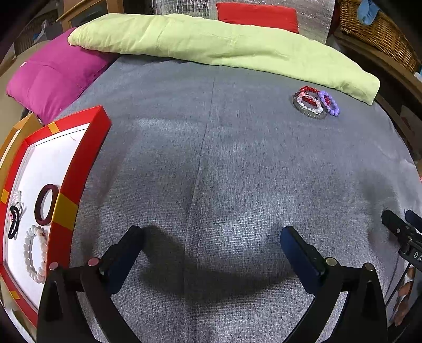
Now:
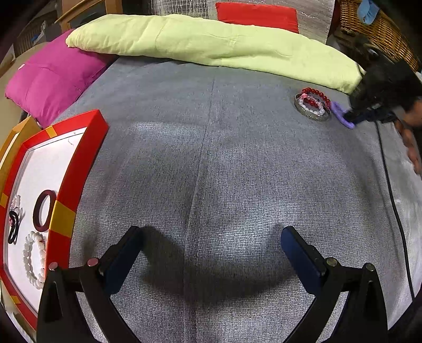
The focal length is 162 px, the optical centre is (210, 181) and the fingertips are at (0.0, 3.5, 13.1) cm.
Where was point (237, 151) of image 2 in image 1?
[237, 147]
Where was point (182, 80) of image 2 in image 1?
[183, 79]
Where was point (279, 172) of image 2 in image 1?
[277, 167]
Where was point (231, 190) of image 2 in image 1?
[231, 183]
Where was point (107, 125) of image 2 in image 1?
[110, 122]
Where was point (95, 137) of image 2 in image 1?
[97, 133]
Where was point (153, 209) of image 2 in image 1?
[156, 201]
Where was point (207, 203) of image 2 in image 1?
[207, 195]
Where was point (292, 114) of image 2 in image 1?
[291, 112]
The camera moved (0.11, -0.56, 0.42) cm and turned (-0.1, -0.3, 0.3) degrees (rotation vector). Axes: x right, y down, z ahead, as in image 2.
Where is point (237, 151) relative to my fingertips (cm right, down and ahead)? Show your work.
Match in image 1: (237, 147)
Lens distortion: small
With the camera's turn undone = (237, 147) rotated by (0.1, 0.3, -0.3) degrees = (238, 147)
Disparity in y = 147 - 151 = -4 px, too small to triangulate
Depth by eye ≈ 15.0 cm
Right of the camera = (x - centre x) * depth / focal length = (237 - 210) * 15.0 / 162 = 2.5 cm
Down from the camera = (y - centre y) * depth / focal length = (151 - 181) * 15.0 / 162 = -2.8 cm
From the fingertips = (right, down, depth) - fingertips = (2.5, -2.8, 15.0) - (0.0, 3.5, 13.1) = (2.5, -6.3, 1.9) cm
Between the fingers? no
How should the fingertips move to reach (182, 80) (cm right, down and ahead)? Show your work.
Match in image 1: (183, 79)
Lens distortion: too large to triangulate
Depth by eye ≈ 23.4 cm
Right of the camera ≈ -4.7 cm
Down from the camera ≈ -17.1 cm
From the fingertips = (right, down, depth) - fingertips = (-4.7, -17.1, 23.4) - (0.0, 3.5, 13.1) = (-4.7, -20.6, 10.3) cm
Between the fingers? no
